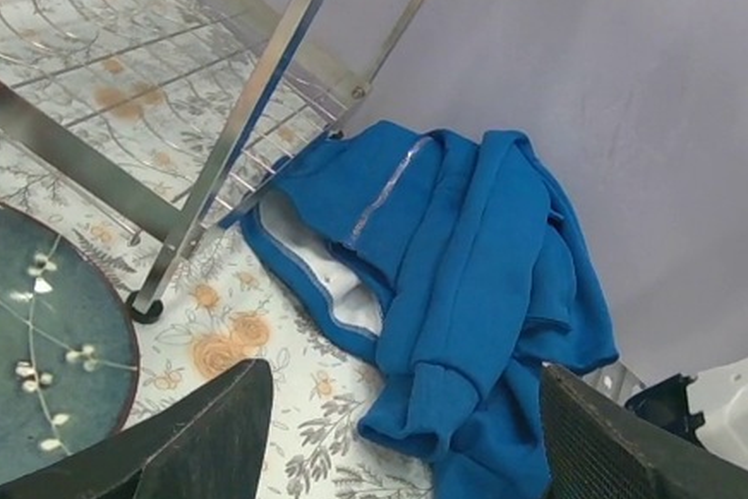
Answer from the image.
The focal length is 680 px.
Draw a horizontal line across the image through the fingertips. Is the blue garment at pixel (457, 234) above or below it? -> The blue garment at pixel (457, 234) appears above the fingertips in the image.
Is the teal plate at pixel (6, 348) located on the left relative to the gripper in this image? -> yep
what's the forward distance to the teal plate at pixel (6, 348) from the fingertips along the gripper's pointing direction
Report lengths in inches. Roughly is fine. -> 5in more.
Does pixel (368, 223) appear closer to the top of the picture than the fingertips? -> Yep.
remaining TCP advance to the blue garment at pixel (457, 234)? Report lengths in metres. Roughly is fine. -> Approx. 0.33m.
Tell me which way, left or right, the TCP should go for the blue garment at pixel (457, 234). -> Right, judging by the image.
